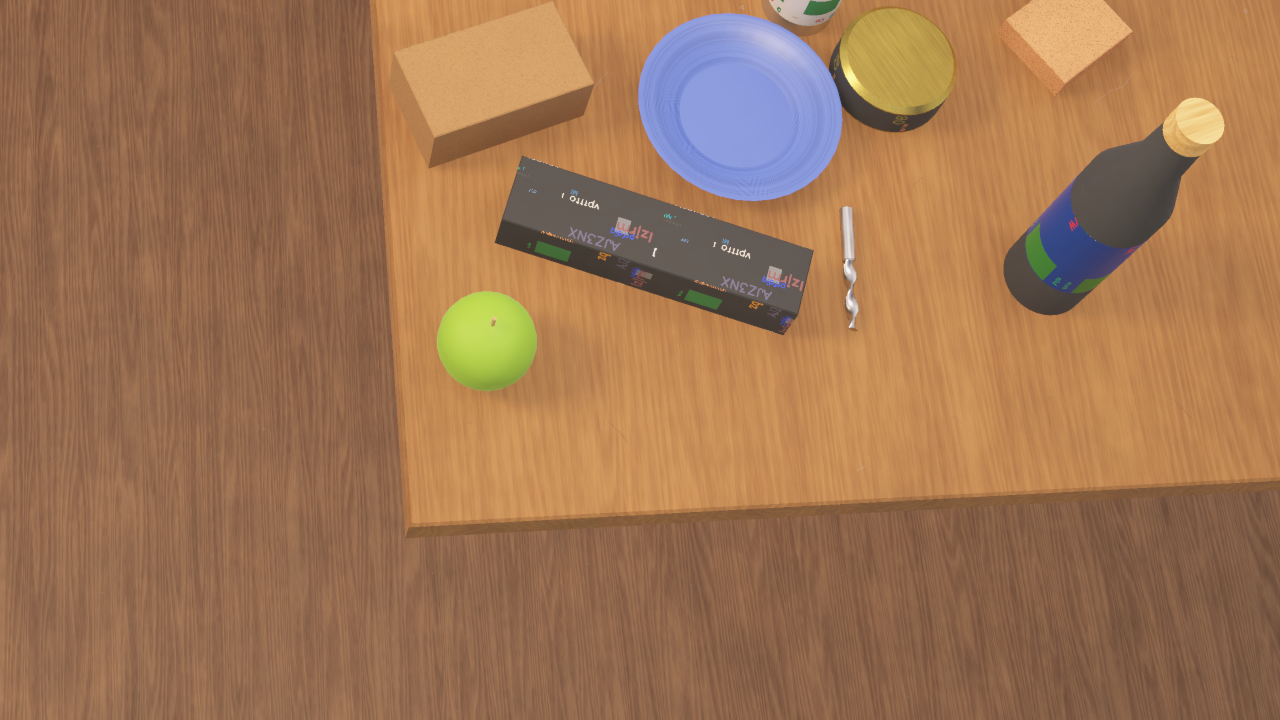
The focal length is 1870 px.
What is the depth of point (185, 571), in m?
2.013
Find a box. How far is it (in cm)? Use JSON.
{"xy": [654, 246], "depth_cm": 120.1}
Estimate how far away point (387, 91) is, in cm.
124.6
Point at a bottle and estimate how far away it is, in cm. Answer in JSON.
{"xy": [1108, 212], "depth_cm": 115.1}
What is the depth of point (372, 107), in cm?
224.7
